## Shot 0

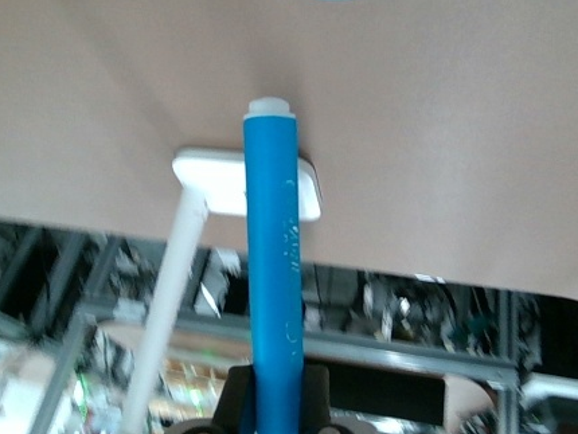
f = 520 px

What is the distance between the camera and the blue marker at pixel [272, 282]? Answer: 14.3 centimeters.
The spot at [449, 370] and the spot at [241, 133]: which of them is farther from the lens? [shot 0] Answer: The spot at [449, 370], it's more distant.
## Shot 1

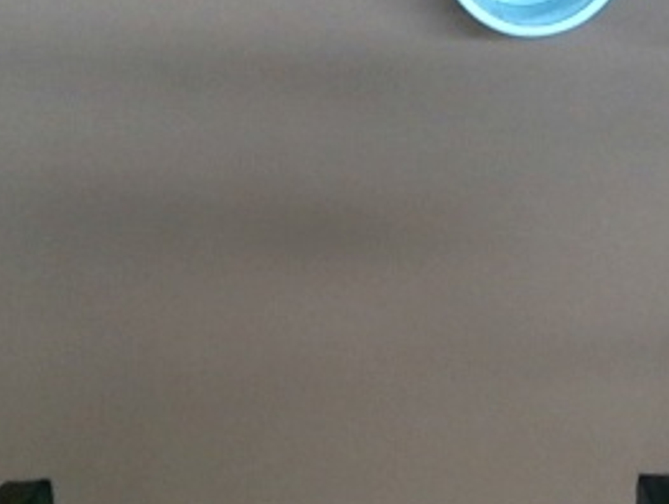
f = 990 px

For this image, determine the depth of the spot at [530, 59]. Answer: It's roughly 55.7 centimeters from the lens.
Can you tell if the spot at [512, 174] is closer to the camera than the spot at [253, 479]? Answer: Yes.
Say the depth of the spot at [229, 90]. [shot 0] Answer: Maybe 49.1 centimeters.
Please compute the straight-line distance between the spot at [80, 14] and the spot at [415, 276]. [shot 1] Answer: 25.8 centimeters or so.
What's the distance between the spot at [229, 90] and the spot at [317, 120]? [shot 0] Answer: About 8.9 centimeters apart.
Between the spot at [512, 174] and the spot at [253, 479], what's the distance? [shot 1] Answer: They're about 27.0 centimeters apart.
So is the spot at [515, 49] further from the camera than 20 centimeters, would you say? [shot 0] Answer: Yes.
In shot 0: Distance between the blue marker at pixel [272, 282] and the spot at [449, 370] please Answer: Estimated: 126.4 centimeters.
